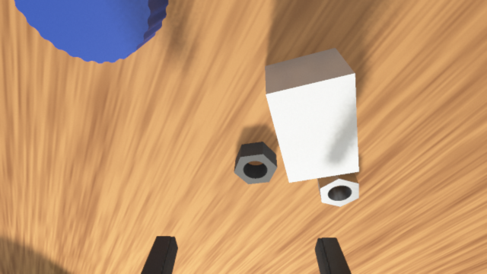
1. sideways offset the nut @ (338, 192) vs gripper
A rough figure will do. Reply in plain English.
Something like 7 cm to the right.
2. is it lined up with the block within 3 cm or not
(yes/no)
No
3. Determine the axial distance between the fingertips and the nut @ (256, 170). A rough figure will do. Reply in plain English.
6 cm.
